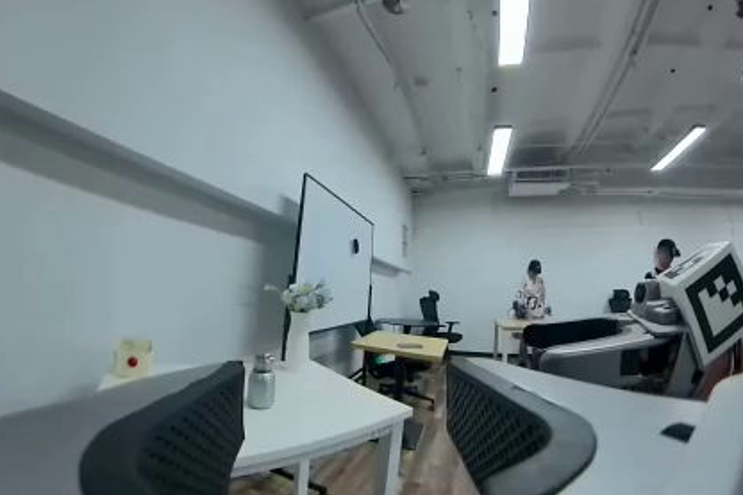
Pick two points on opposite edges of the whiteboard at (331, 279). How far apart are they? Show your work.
Real size ≈ 92.3 cm
Edges: (330, 328), (334, 194)
Size in pixels = √((334 − 330)² + (328 − 194)²) = 134 px
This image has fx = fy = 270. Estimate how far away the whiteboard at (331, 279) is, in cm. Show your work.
Distance from the camera = focal length × real size / size in pixels = 270 × 92.3 / 134 = 186.0 cm
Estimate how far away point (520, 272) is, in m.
4.507
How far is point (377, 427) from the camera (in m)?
0.606
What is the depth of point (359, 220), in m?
2.323
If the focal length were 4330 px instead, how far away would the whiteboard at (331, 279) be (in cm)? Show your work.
Distance from the camera = focal length × real size / size in pixels = 4330 × 92.3 / 134 = 2982.5 cm
